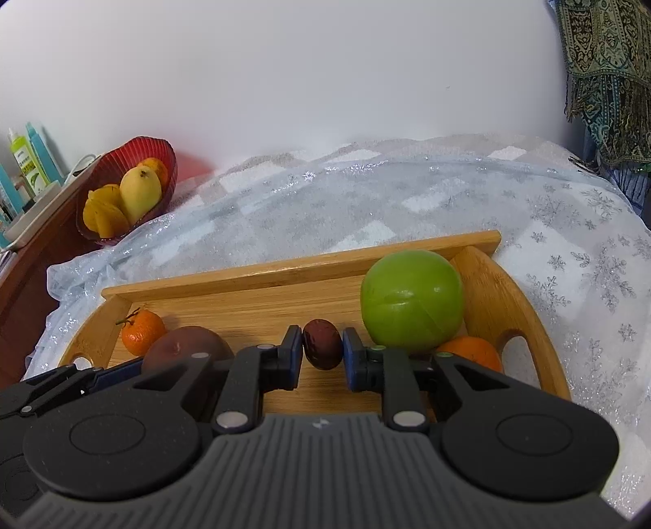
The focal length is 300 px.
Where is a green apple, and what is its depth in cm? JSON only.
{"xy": [412, 292], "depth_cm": 14.0}
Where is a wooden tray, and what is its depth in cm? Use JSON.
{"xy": [249, 305], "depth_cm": 23.0}
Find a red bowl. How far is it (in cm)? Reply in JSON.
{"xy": [116, 162], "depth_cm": 47.2}
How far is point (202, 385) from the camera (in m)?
0.07
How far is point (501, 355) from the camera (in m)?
0.15
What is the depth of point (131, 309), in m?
0.26
